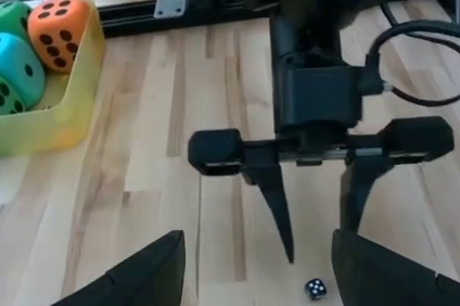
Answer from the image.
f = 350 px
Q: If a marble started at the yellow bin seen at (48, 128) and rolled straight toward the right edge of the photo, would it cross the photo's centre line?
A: yes
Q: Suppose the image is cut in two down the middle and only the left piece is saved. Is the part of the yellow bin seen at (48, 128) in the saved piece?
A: yes
